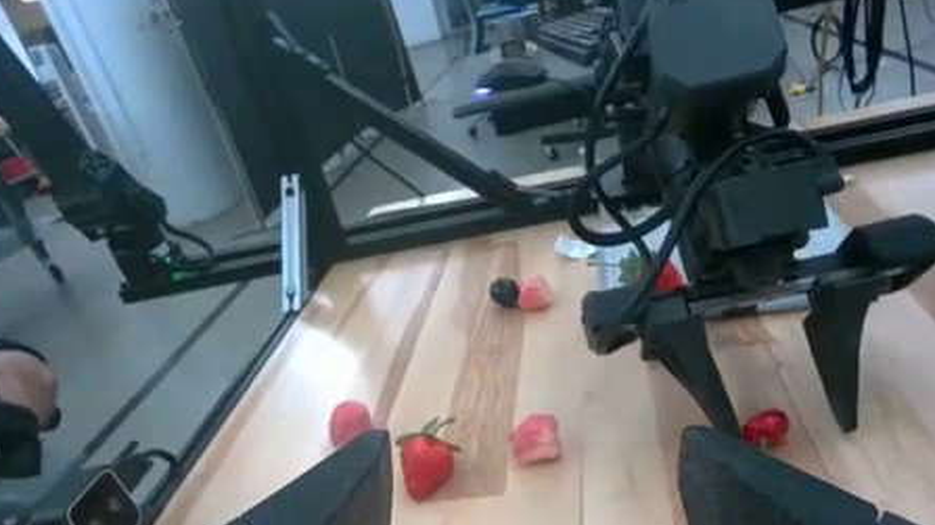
Question: To line the tool tip up with the small red strawberry seen at [425, 454], do you move up or down in the image? Tell me briefly.
Answer: Should be down.

Question: Exercise: find the lateral displacement from the fingertips to the small red strawberry seen at [425, 454]. Tell me briefly.
Answer: 3.7 centimetres left, roughly.

Question: Is the small red strawberry seen at [425, 454] still farther away than 10 centimetres along the line the tool tip is pointing? True or false?
Answer: true

